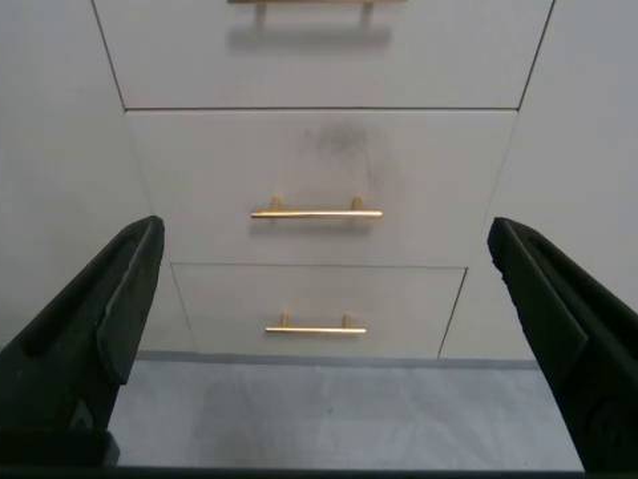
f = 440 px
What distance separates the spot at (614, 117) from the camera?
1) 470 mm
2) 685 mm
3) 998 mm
1)
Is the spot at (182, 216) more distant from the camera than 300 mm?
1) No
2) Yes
2)
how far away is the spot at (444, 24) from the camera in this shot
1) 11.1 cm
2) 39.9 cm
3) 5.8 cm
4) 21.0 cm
2)
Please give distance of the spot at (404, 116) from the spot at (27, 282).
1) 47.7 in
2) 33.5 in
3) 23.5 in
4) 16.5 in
3)
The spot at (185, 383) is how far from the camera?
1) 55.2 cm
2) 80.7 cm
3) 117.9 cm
2)
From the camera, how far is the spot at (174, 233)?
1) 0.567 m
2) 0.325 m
1)
